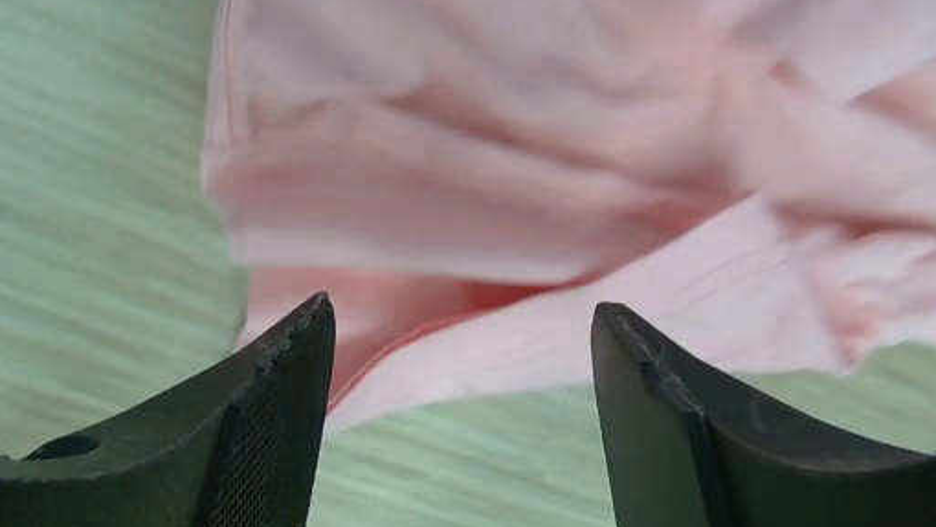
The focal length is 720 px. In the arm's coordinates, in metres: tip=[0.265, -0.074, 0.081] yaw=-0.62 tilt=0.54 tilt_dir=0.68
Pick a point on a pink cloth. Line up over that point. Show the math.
Pink cloth: pixel (709, 57)
Spot straight below the gripper: (432, 213)
Error right in the picture ≈ 0.081 m
Error up in the picture ≈ 0.045 m
Picture right, in the arm's axes = (cos(yaw), sin(yaw)) = (cos(-0.62), sin(-0.62)) = (0.814, -0.581)
Picture up, in the arm's axes = (-sin(yaw), cos(yaw)) = (0.581, 0.814)
Move = error right · picture right + error up · picture up = 0.081 · (0.814, -0.581) + 0.045 · (0.581, 0.814) = (0.092, -0.010) m
New position = tip + move = (0.265, -0.074) + (0.092, -0.010) = (0.357, -0.084) m
Distance to move = √(0.092² + (-0.010)²) = 0.093 m
Lined up already (within 0.02 m)? 0.093 ≥ 0.02, so no
